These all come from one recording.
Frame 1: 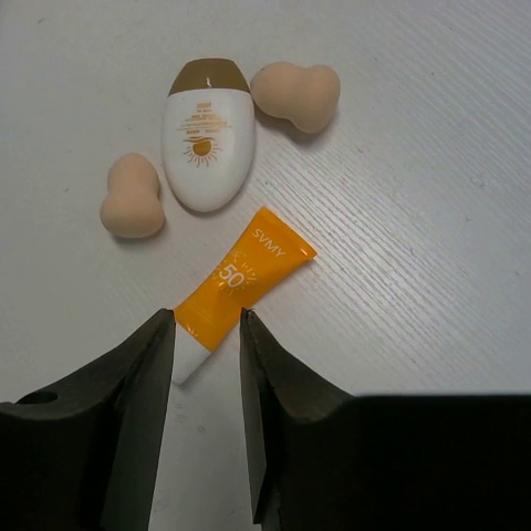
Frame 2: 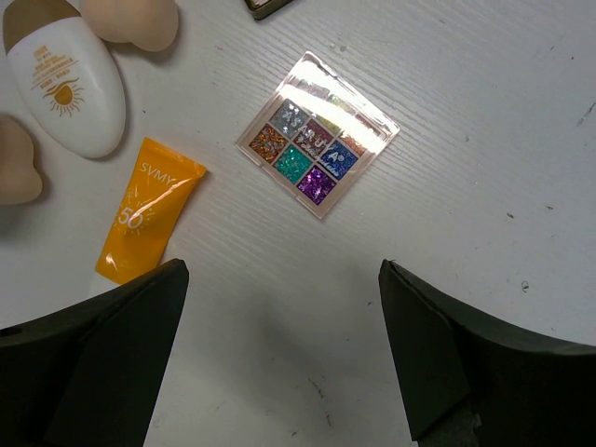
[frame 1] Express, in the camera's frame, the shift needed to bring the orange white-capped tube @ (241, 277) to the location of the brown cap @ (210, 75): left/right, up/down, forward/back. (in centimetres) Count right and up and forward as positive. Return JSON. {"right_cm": -1.9, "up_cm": 12.9, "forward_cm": 2.5}
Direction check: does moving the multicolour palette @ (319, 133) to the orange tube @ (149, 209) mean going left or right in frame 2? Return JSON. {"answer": "left"}
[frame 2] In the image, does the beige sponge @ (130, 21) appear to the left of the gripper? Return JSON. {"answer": true}
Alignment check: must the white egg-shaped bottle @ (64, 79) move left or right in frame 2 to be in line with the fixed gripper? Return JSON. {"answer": "right"}
